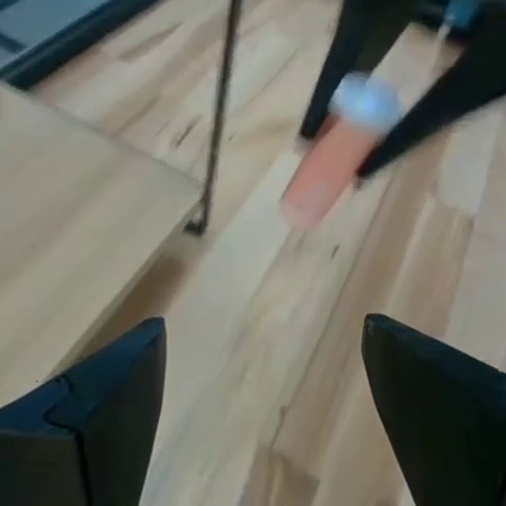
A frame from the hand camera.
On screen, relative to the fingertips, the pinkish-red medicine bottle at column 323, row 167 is higher.
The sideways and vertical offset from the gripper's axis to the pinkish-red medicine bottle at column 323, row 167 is 3.1cm right and 2.6cm up.
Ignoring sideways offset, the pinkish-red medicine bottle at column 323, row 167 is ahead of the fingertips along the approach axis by 8.9cm.
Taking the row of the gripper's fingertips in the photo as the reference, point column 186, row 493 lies below it.
